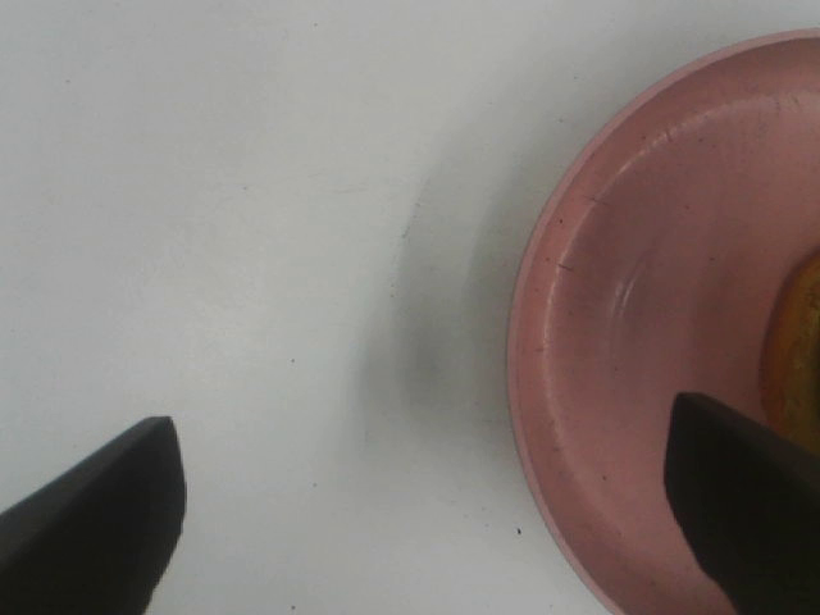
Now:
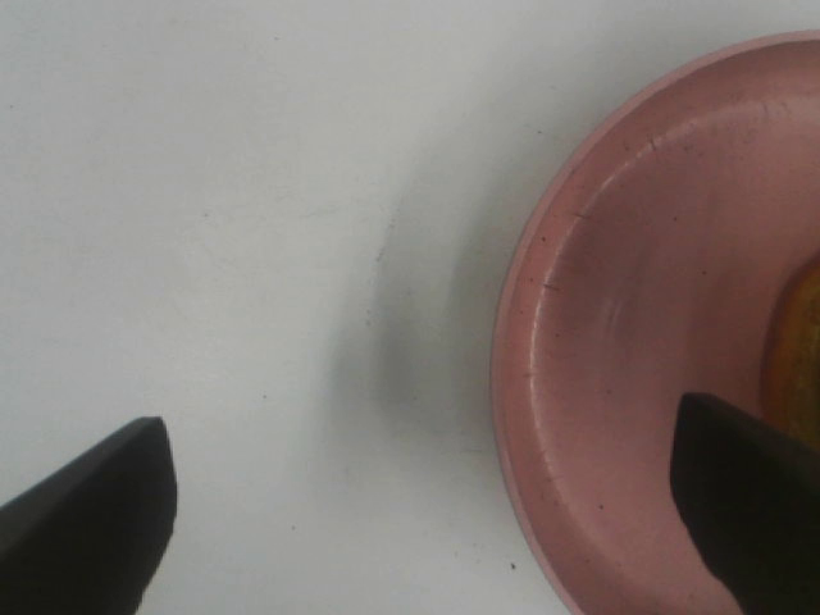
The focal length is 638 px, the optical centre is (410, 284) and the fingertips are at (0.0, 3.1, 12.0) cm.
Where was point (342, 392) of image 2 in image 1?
[366, 361]
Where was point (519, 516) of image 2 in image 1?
[528, 480]
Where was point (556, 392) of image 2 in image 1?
[567, 367]
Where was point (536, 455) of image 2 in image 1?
[546, 426]
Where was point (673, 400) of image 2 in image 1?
[676, 380]
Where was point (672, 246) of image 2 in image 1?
[682, 233]
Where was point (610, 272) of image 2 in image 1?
[622, 256]
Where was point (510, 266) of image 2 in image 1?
[528, 246]
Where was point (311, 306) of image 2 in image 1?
[340, 278]
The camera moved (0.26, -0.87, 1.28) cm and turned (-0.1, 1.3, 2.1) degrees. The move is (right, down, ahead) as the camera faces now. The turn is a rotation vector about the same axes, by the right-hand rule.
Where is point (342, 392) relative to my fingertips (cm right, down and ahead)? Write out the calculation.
Same point in image 1: (366, 361)
Lens distortion: small
Corrected for the turn = (366, 361) rotated by (0.1, -1.3, -2.1) degrees = (354, 362)
Disparity in y = 362 - 392 = -30 px
Pixels from centre = 362 - 284 = 78 px
Depth = (focal length * move down - pixels from centre * move ahead) / disparity = (638 * (-0.87) - 78 * 1.28) / (-30) = (-555.06 - 99.84) / (-30) = -654.9 / (-30) = 21.8 cm
Right of the camera = (x - centre x) * depth / focal length = (342 - 410) * 21.8 / 638 = -2.3 cm
Down from the camera = (y - centre y) * depth / focal length = (392 - 284) * 21.8 / 638 = 3.7 cm
Offset = (right, down, depth) - fingertips = (-2.3, 3.7, 21.8) - (0.0, 3.1, 12.0) = (-2.3, 0.6, 9.8) cm
Between the fingers? no
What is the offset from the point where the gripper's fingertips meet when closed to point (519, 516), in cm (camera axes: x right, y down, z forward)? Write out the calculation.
Same point in image 1: (528, 480)
Lens distortion: small
Corrected for the turn = (528, 480) rotated by (0.1, -1.3, -2.1) degrees = (520, 474)
Disparity in y = 474 - 516 = -42 px
Pixels from centre = 474 - 284 = 190 px
Depth = (focal length * move down - pixels from centre * move ahead) / disparity = (638 * (-0.87) - 190 * 1.28) / (-42) = (-555.06 - 243.2) / (-42) = -798.26 / (-42) = 19.0 cm
Right of the camera = (x - centre x) * depth / focal length = (519 - 410) * 19.0 / 638 = 3.2 cm
Down from the camera = (y - centre y) * depth / focal length = (516 - 284) * 19.0 / 638 = 6.9 cm
Offset = (right, down, depth) - fingertips = (3.2, 6.9, 19.0) - (0.0, 3.1, 12.0) = (3.2, 3.8, 7.0) cm
Between the fingers? no
